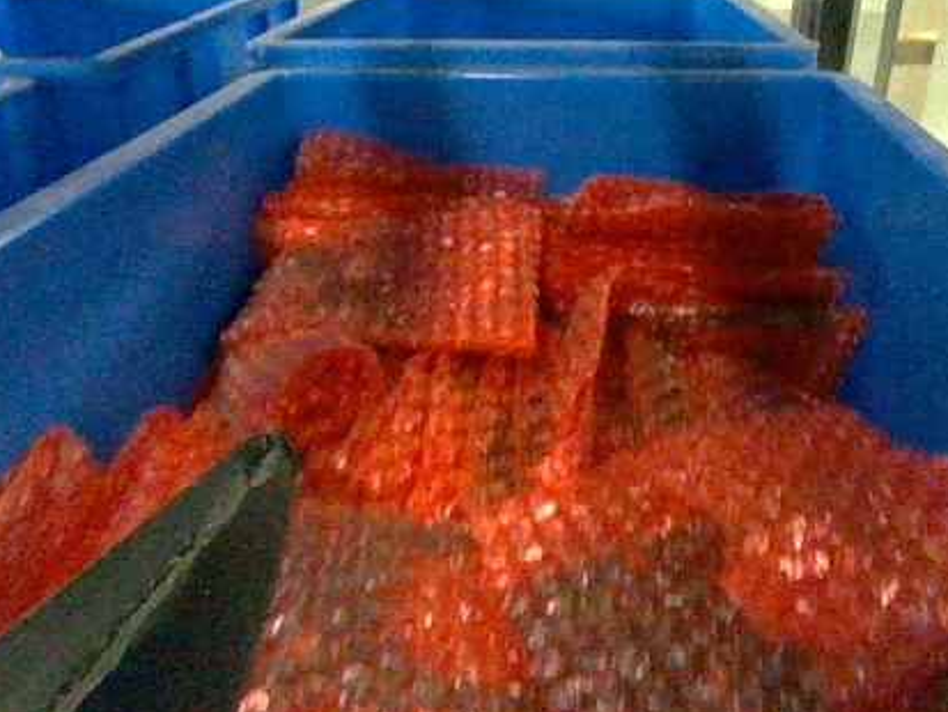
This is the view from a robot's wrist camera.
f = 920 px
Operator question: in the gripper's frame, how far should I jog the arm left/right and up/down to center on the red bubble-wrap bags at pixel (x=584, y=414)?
left 0.3 in, down 5.7 in
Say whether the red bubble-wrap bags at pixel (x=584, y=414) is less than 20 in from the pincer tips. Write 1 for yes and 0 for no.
1
